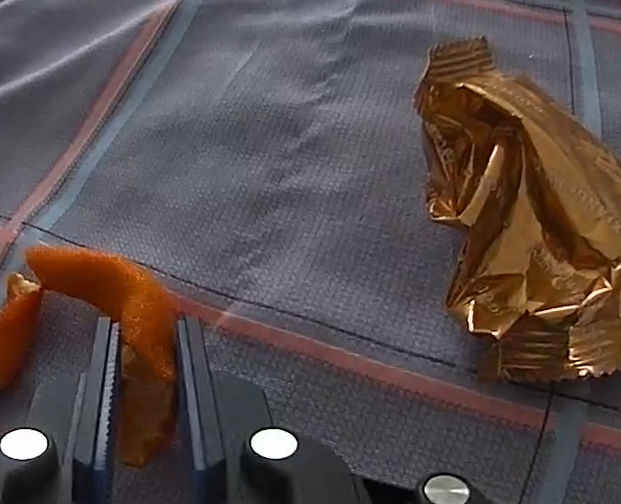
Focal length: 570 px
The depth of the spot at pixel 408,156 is 16 cm.
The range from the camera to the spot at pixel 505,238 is 13 cm.
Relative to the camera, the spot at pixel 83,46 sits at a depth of 22 cm.
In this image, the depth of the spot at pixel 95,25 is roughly 23 cm.
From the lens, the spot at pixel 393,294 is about 14 cm away.
